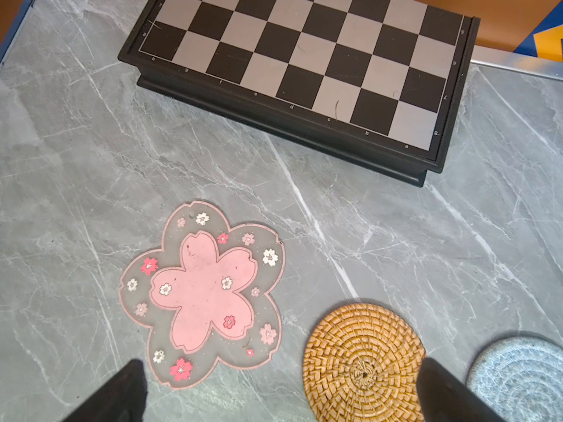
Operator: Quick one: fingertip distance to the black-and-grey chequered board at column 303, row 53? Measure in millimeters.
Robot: 261 mm
